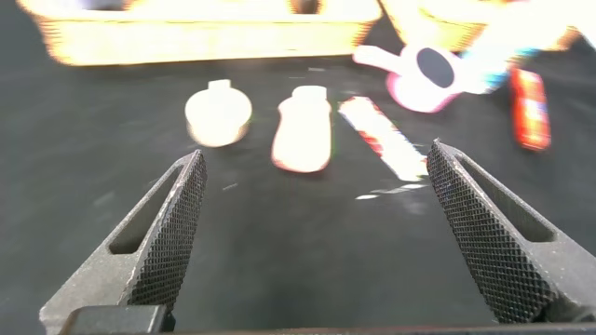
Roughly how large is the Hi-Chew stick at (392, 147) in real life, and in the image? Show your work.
Real span ≈ 14.0 cm
Edges: (347, 100), (420, 176)
Span in the image = √((420 − 347)² + (176 − 100)²) = 105 px
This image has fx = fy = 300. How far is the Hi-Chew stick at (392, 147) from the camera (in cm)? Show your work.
Depth = focal length × real span / span in the image = 300 × 14.0 / 105 = 40.0 cm
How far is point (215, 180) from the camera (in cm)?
32.0
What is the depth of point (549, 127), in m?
0.51
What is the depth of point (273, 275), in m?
0.29
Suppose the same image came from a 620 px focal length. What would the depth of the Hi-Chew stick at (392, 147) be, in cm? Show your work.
Depth = focal length × real span / span in the image = 620 × 14.0 / 105 = 82.7 cm
